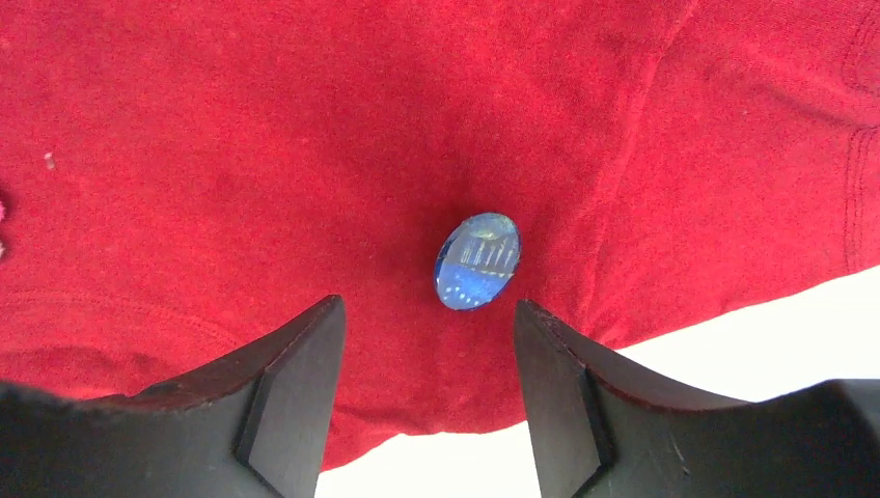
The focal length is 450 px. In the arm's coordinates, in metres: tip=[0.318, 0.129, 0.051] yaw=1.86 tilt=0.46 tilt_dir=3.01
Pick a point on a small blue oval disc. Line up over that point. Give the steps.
Small blue oval disc: pixel (477, 258)
Spot straight below the gripper: (409, 251)
Gap right in the image ≈ 0.026 m
Gap up in the image ≈ -0.001 m
Image right, in the arm's axes = (cos(yaw), sin(yaw)) = (cos(1.86), sin(1.86)) = (-0.285, 0.958)
Image up, in the arm's axes = (-sin(yaw), cos(yaw)) = (-0.958, -0.285)
Move = gap right × image right + gap up × image up = 0.026 × (-0.285, 0.958) + (-0.001) × (-0.958, -0.285) = (-0.006, 0.025) m
Goal = tip + move = (0.318, 0.129) + (-0.006, 0.025) = (0.312, 0.154) m
Length of the move = √((-0.006)² + 0.025²) = 0.026 m
Lined up to begin with (within 0.02 m)? 0.026 ≥ 0.02, so no
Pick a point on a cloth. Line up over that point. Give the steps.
Cloth: pixel (279, 137)
Spot straight below the gripper: (409, 251)
Gap right in the image ≈ -0.044 m
Gap up in the image ≈ 0.049 m
Image right, in the arm's axes = (cos(yaw), sin(yaw)) = (cos(1.86), sin(1.86)) = (-0.285, 0.958)
Image up, in the arm's axes = (-sin(yaw), cos(yaw)) = (-0.958, -0.285)
Move = gap right × image right + gap up × image up = -0.044 × (-0.285, 0.958) + 0.049 × (-0.958, -0.285) = (-0.034, -0.056) m
Goal = tip + move = (0.318, 0.129) + (-0.034, -0.056) = (0.284, 0.073) m
Length of the move = √((-0.034)² + (-0.056)²) = 0.066 m
Lined up to begin with (within 0.02 m)? 0.066 ≥ 0.02, so no
